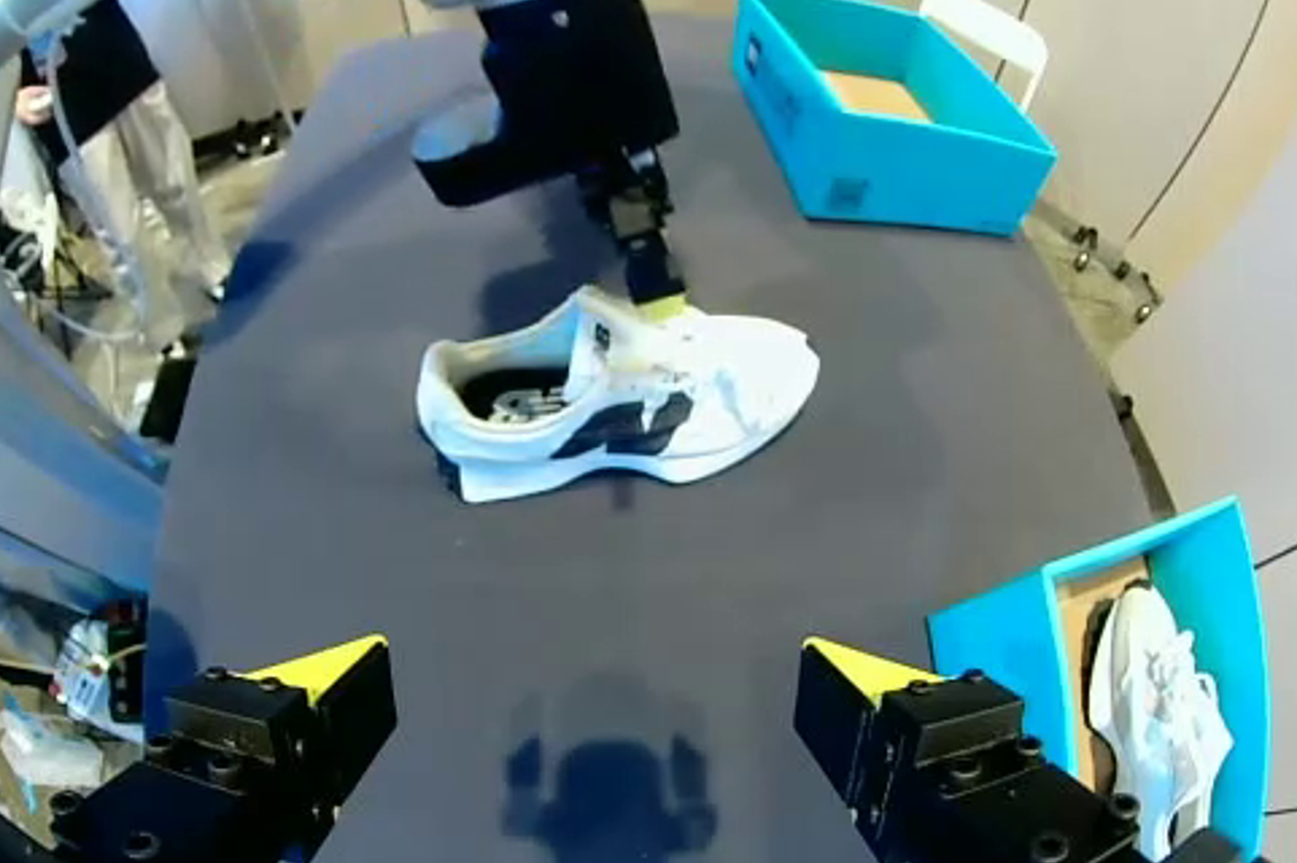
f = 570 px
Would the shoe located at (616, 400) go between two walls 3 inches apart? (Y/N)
N

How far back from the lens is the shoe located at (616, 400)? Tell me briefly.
Looking through the camera, the shoe located at (616, 400) is about 13.6 inches away.

